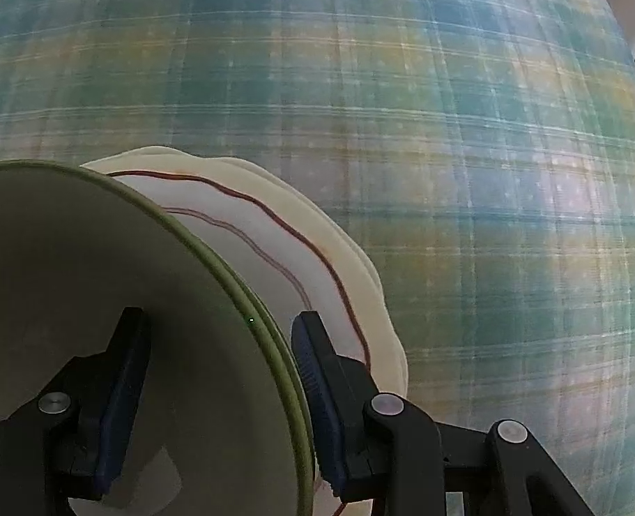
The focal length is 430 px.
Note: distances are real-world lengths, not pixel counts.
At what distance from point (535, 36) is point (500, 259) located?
0.173m

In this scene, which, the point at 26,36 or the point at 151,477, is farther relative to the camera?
the point at 26,36

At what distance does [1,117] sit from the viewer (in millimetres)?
208

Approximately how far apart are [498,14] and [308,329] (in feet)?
0.909

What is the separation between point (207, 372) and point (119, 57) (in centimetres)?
21.4

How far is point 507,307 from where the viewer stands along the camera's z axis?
8.38 inches

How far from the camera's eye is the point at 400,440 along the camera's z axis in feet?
0.242

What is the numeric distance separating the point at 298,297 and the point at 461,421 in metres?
0.115

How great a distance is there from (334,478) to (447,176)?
18.4cm

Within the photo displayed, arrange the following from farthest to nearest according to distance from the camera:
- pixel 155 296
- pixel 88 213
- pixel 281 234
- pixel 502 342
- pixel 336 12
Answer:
pixel 336 12, pixel 502 342, pixel 281 234, pixel 155 296, pixel 88 213

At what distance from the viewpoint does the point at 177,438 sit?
4.50 inches

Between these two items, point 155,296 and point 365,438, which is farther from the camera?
point 155,296

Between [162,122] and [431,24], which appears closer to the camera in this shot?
[162,122]

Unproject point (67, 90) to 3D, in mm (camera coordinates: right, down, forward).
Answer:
(-149, -102, 215)

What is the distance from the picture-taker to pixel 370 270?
0.171 meters

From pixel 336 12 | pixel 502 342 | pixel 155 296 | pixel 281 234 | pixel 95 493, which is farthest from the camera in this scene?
pixel 336 12

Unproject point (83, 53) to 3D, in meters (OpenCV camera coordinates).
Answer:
(-0.145, -0.131, 0.222)

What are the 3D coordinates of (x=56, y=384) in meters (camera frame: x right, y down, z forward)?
(-0.053, 0.028, 0.076)

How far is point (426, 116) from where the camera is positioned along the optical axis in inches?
9.09

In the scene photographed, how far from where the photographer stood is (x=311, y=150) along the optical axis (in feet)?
0.721

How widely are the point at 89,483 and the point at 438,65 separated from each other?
0.265 meters

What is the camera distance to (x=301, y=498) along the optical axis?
7.1 cm

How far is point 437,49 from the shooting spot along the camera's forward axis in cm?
24.3
